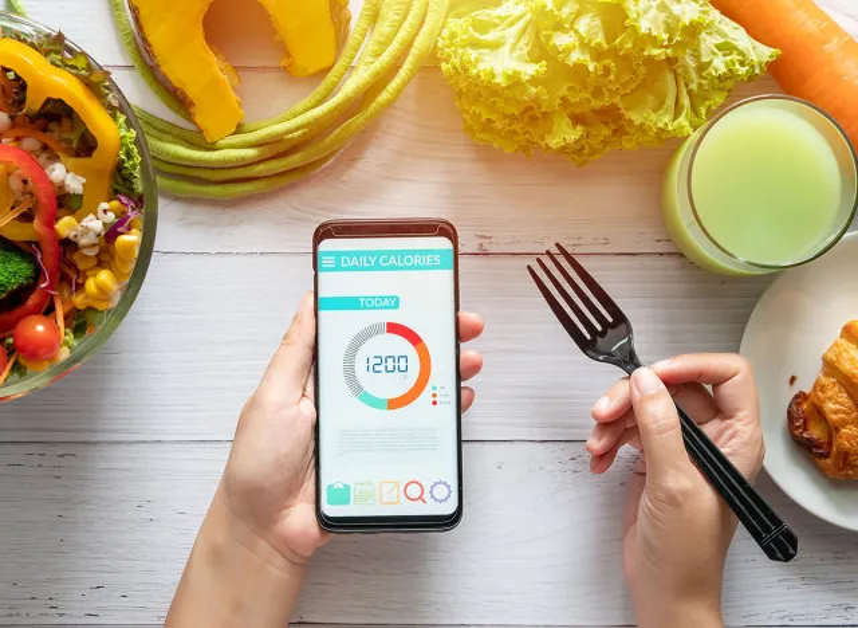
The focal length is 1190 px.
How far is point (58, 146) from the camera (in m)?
0.53
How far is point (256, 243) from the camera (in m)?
0.61
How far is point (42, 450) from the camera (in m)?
0.61
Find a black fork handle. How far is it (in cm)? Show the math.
Location: (739, 494)
Endpoints: (634, 360), (790, 558)
Size in pixels = √((790 − 634)² + (558 − 360)²) = 252 px
Actual size ≈ 11.3 cm
Distance from the camera = focal length × actual size ÷ size in pixels = 1190 × 11.3 ÷ 252 = 53.4 cm
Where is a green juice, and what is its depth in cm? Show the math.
Location: (756, 189)
Endpoints: (676, 242), (842, 140)
Size in pixels = √((842 − 676)² + (242 − 140)²) = 195 px
Actual size ≈ 9.4 cm
Distance from the camera = focal length × actual size ÷ size in pixels = 1190 × 9.4 ÷ 195 = 57.4 cm
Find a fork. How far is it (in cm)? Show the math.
Location: (621, 354)
Endpoints: (540, 260), (790, 558)
Size in pixels = √((790 − 540)² + (558 − 260)²) = 389 px
Actual size ≈ 17.7 cm
Distance from the camera = focal length × actual size ÷ size in pixels = 1190 × 17.7 ÷ 389 = 54.1 cm
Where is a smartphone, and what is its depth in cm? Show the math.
Location: (388, 377)
Endpoints: (385, 222), (390, 530)
Size in pixels = √((390 − 385)² + (530 − 222)²) = 308 px
Actual size ≈ 14.3 cm
Distance from the camera = focal length × actual size ÷ size in pixels = 1190 × 14.3 ÷ 308 = 55.2 cm
